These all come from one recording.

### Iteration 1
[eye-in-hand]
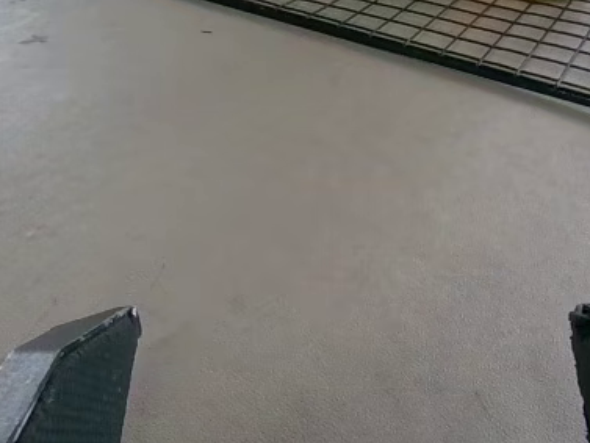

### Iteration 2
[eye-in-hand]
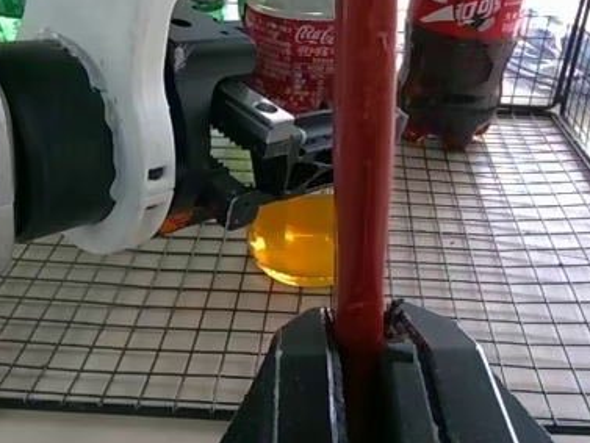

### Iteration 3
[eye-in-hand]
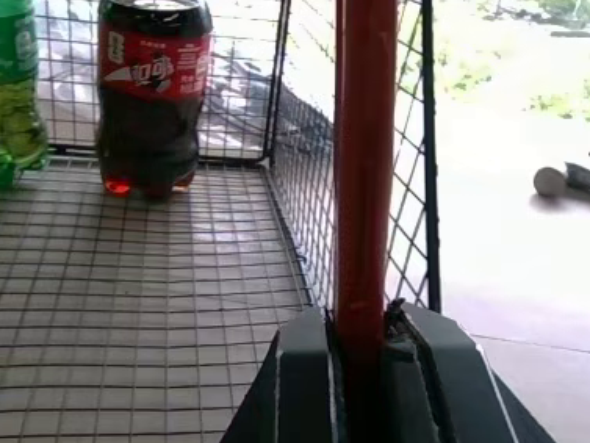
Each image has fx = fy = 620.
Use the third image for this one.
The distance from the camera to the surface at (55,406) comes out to 233 mm.
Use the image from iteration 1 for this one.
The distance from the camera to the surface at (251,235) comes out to 149 mm.
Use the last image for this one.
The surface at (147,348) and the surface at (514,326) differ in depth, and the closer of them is the surface at (147,348).
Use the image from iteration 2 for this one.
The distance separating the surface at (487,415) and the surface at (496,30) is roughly 287 mm.
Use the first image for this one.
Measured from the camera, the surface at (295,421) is 111 mm away.
